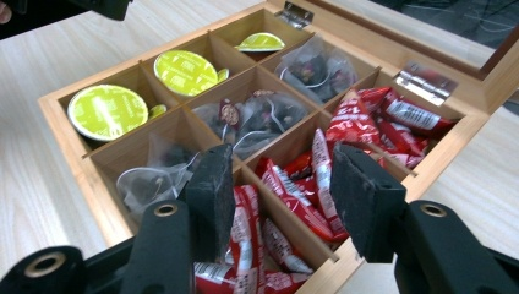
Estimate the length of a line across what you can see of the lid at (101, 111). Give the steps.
Real size ~ 5.2 cm
Edges: (75, 125), (138, 94)
Size in the image = sqrt((138 - 75)**2 + (125 - 94)**2) = 70 px
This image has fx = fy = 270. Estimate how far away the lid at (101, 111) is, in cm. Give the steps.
Distance = focal length * real size / size in the image = 270 * 5.2 / 70 = 20.1 cm
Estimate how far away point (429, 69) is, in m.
0.194
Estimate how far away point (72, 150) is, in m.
0.168
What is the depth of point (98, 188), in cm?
15.1
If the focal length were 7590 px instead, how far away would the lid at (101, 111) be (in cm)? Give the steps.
Distance = focal length * real size / size in the image = 7590 * 5.2 / 70 = 563.8 cm
